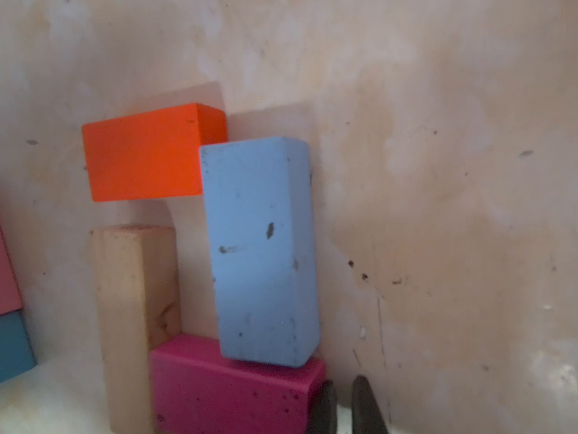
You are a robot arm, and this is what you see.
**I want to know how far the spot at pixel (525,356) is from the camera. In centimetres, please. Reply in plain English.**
That's 7.1 cm.

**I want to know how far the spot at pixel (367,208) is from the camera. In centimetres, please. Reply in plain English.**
That's 8.7 cm.

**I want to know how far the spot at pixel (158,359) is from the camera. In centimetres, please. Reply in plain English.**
That's 11.2 cm.

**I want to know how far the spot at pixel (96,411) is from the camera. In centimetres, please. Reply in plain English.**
That's 15.6 cm.

